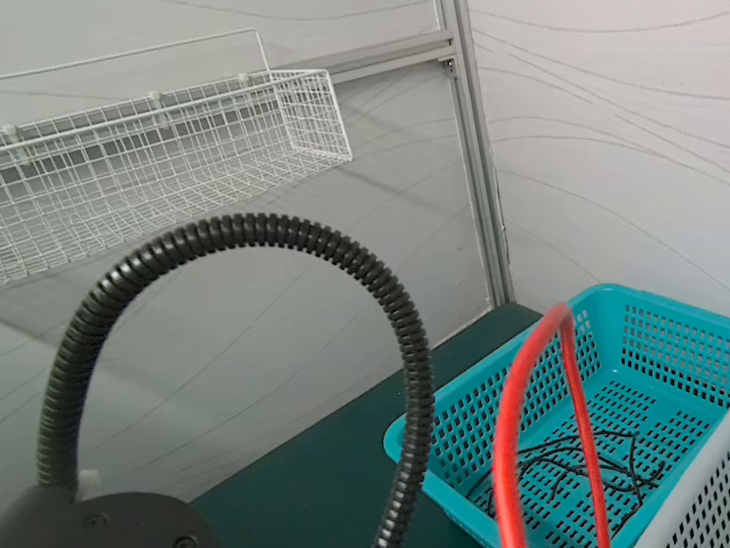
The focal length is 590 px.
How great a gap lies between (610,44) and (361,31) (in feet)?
1.037

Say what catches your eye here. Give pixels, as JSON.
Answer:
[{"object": "red cable", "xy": [506, 504]}]

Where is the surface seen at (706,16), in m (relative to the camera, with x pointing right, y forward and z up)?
(0.319, 0.498, 0.231)

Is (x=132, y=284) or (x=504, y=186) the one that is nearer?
(x=132, y=284)

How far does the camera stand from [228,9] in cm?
70.6

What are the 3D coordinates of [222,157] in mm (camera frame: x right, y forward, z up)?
(-143, 726, 120)

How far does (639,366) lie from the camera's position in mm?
679

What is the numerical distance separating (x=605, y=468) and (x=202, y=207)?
0.513 m

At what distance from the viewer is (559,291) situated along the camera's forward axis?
0.856 metres

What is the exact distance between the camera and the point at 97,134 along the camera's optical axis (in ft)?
2.179

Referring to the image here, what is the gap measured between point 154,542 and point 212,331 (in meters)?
0.578

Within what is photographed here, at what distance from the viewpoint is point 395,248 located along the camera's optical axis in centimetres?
87.1

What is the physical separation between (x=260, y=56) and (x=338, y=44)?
0.320 feet

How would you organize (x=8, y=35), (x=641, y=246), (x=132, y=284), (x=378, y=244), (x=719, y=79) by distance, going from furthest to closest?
(x=378, y=244), (x=641, y=246), (x=8, y=35), (x=719, y=79), (x=132, y=284)

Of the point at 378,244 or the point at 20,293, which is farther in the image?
the point at 378,244

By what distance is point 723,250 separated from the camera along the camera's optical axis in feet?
1.875

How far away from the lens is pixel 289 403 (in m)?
0.844

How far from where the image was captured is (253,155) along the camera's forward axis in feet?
2.428
